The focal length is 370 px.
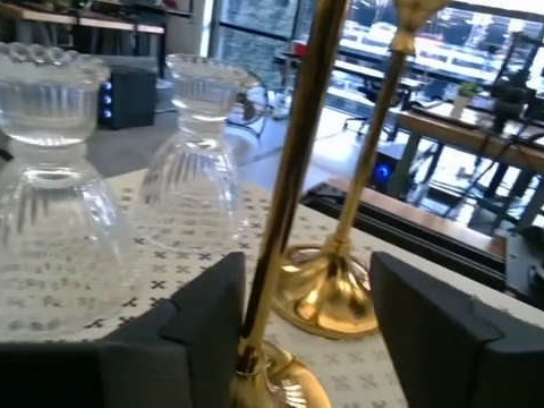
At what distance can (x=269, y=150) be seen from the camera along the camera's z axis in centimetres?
353.4

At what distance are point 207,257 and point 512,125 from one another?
6.484 feet

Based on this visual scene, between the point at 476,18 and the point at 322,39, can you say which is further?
the point at 476,18

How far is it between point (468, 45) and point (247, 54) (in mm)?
2690

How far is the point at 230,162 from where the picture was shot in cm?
21.5

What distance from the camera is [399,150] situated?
2.351m

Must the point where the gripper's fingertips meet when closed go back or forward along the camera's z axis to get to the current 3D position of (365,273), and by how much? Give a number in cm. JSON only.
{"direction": "forward", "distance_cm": 8.1}

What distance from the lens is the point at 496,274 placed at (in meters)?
0.521

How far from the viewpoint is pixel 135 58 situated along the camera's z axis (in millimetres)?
3472

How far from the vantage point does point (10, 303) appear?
0.131 metres

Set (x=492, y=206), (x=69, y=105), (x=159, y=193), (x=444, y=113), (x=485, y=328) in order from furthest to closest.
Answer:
(x=492, y=206) → (x=444, y=113) → (x=159, y=193) → (x=69, y=105) → (x=485, y=328)

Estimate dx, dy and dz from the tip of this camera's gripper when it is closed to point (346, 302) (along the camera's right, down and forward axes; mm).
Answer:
(24, 26, 63)

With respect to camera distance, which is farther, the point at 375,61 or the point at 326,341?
the point at 375,61

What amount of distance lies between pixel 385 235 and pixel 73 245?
51.2 cm

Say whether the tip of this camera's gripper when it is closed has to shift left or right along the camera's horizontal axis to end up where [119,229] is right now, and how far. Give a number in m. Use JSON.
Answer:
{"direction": "left", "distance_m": 0.077}

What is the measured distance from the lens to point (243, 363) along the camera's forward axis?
0.106 m

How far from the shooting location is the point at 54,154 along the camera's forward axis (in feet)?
0.431

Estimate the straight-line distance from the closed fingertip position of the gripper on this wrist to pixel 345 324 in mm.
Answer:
71

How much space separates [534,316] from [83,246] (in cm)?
50.7

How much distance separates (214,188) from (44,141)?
95 mm

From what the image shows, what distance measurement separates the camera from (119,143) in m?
3.029

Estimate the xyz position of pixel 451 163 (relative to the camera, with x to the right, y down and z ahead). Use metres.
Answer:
(1.480, -0.331, 2.994)

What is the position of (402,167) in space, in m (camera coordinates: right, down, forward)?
(0.649, -0.182, 1.811)

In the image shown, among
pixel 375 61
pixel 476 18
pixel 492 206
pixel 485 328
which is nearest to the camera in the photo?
pixel 485 328

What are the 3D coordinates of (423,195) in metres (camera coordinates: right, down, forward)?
(1.094, -0.061, 2.633)

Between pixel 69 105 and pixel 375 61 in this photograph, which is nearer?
pixel 69 105

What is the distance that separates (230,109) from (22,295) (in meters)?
0.125
